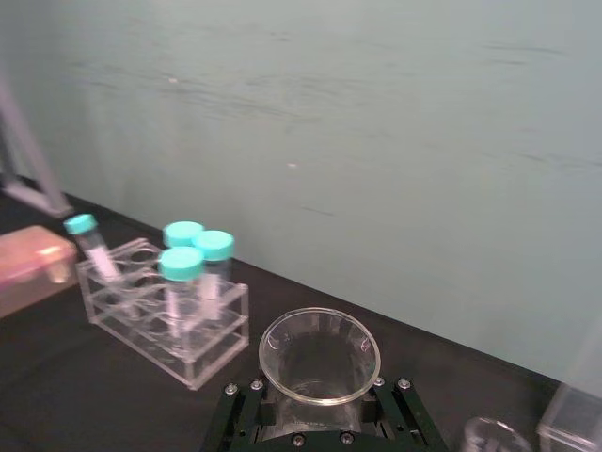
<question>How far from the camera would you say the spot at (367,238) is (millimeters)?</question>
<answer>Looks like 714 millimeters.</answer>
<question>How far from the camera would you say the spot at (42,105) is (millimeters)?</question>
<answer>Looks like 1101 millimeters.</answer>
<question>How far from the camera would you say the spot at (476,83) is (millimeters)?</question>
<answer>Looks like 521 millimeters.</answer>
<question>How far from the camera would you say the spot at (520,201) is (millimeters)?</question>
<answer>Looks like 548 millimeters.</answer>
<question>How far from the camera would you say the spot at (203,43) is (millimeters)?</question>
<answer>Looks like 737 millimeters.</answer>
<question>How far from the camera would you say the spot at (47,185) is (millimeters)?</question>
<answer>Looks like 598 millimeters.</answer>
